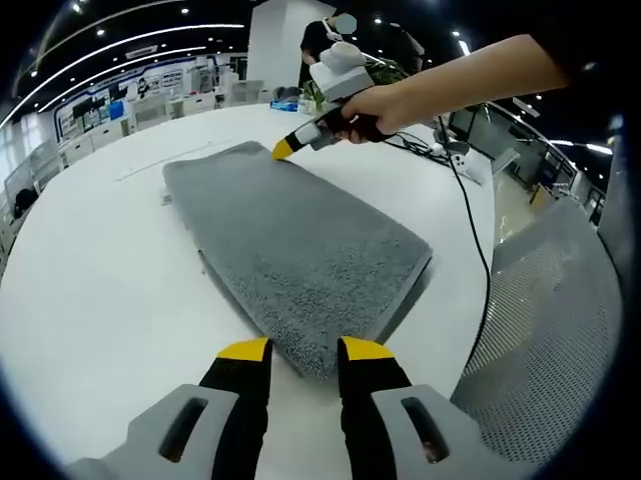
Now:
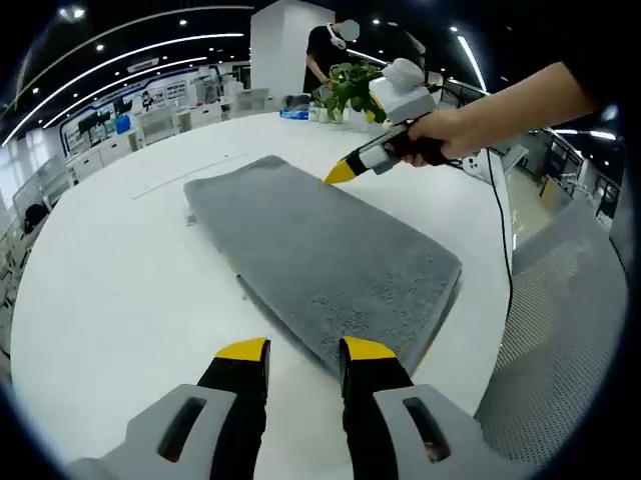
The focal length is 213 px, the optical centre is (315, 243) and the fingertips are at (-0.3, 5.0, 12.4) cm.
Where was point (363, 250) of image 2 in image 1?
[322, 228]
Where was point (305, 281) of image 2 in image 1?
[260, 257]
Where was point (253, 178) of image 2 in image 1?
[231, 162]
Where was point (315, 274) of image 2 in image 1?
[271, 250]
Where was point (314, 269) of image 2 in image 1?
[271, 245]
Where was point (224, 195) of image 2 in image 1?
[201, 177]
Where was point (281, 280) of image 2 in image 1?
[240, 255]
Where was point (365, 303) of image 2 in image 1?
[318, 281]
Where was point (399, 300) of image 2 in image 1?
[357, 281]
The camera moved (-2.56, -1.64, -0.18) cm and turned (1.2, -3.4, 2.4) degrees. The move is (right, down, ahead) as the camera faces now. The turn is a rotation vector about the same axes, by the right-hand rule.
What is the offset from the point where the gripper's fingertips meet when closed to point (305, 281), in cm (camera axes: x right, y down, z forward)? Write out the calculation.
Same point in image 1: (260, 257)
Lens distortion: small
With the camera's turn undone = (260, 257) rotated by (-1.2, 3.4, -2.4) degrees = (274, 263)
Disparity in x = 274 - 305 = -31 px
Pixels from centre = 274 - 315 = -41 px
Depth = (focal length × move right - pixels from centre × move ahead) / disparity = (213 × (-2.56) - (-41) × (-0.18)) / (-31) = (-545.28 - 7.38) / (-31) = -552.66 / (-31) = 17.8 cm
Right of the camera = (x - centre x) × depth / focal length = (305 - 315) × 17.8 / 213 = -0.8 cm
Down from the camera = (y - centre y) × depth / focal length = (281 - 243) × 17.8 / 213 = 3.2 cm
From the fingertips = (right, down, depth) - fingertips = (-0.8, 3.2, 17.8) - (-0.3, 5.0, 12.4) = (-0.5, -1.8, 5.4) cm
If I closed now, would that point be between the fingertips? no
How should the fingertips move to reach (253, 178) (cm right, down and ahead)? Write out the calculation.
Same point in image 1: (231, 162)
Lens distortion: too large to triangulate
Depth by eye ≈ 31.4 cm
Right of the camera ≈ -9.7 cm
Down from the camera ≈ -10.2 cm
From the fingertips = (right, down, depth) - fingertips = (-9.7, -10.2, 31.4) - (-0.3, 5.0, 12.4) = (-9.4, -15.2, 19.0) cm
If I closed now, would that point be between the fingertips? no
